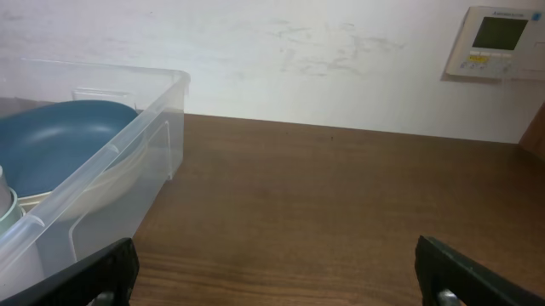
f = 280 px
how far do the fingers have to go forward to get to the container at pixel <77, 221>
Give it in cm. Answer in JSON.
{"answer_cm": 8.2}

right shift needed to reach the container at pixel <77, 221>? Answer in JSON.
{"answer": false}

